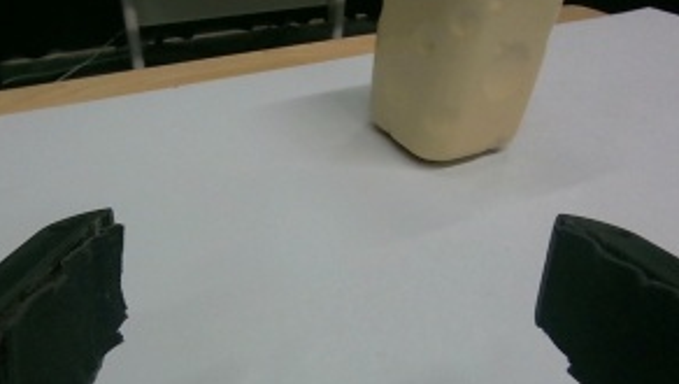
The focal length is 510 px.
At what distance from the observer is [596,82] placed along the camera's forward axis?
18.78 inches

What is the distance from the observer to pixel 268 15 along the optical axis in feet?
7.409

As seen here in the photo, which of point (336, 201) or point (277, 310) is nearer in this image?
point (277, 310)

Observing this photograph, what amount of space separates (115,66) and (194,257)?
6.190ft

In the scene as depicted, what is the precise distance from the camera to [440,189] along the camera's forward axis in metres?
0.321

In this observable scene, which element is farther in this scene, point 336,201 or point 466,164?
point 466,164

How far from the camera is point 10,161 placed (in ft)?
1.010

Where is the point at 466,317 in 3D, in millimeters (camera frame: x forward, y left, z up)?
(237, -58, -58)

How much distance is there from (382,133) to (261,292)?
0.572 ft

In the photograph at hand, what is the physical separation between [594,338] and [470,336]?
14.8cm

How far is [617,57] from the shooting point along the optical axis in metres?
0.530

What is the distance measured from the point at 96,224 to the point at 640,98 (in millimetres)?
475

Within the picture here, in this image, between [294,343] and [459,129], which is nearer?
[294,343]

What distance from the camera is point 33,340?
6.2 cm

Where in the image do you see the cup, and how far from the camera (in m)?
(461, 50), 0.289 m

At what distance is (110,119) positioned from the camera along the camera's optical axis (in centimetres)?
36.0

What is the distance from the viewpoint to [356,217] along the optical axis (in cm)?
29.1

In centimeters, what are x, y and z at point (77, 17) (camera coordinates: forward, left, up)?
(194.9, 104.5, 69.9)
